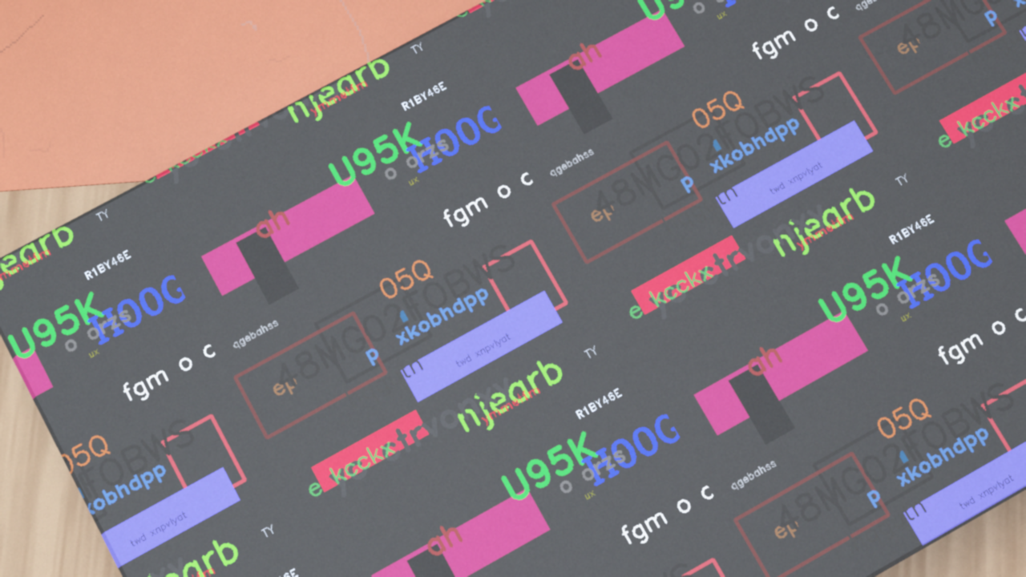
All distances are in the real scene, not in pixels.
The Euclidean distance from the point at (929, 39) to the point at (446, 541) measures 12 cm.
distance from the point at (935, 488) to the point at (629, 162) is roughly 7 cm
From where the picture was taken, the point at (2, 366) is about 33 cm away.
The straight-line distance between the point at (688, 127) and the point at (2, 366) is 14 cm.
